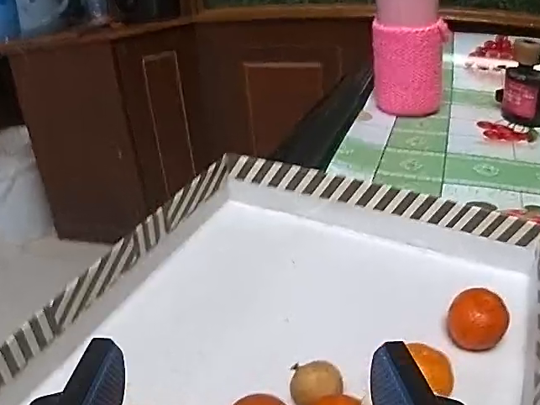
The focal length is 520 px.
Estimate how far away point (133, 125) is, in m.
1.496
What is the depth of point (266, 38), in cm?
136.8
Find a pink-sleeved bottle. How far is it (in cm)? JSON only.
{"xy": [408, 49], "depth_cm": 49.4}
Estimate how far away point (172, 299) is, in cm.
28.9
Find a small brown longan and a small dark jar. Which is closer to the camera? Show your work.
Small brown longan: at (317, 383), depth ≈ 21.0 cm
Small dark jar: at (524, 94), depth ≈ 48.2 cm
Compare the depths: 21.0 < 48.2
Closer to the camera: small brown longan
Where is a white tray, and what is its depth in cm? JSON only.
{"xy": [311, 258], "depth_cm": 32.0}
